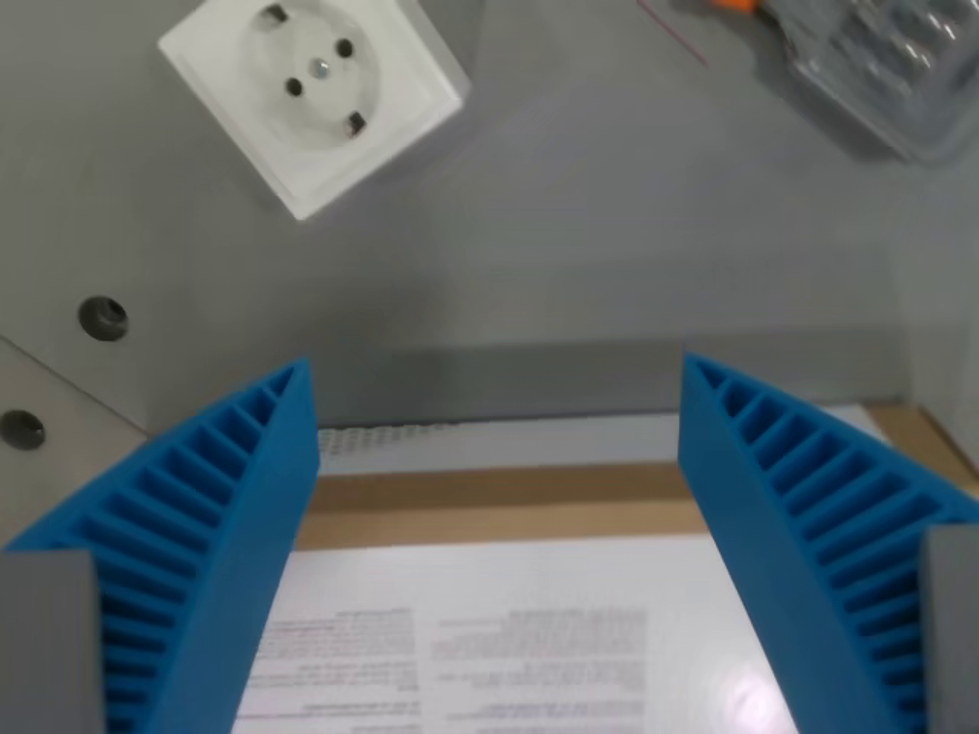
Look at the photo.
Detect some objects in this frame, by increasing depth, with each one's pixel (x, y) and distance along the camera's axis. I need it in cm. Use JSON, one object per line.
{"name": "white power socket", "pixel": [318, 95], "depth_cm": 27.4}
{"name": "clear plastic case", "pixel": [909, 69], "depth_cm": 28.1}

